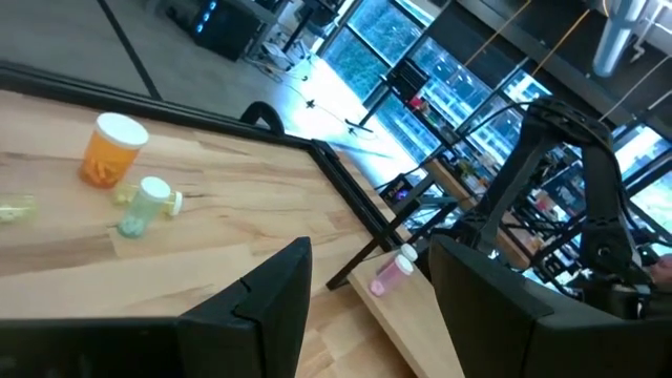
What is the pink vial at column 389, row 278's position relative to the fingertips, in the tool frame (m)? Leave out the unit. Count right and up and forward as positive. (+0.05, -0.21, +0.29)
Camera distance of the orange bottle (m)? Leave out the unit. 0.32
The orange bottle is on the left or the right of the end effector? left
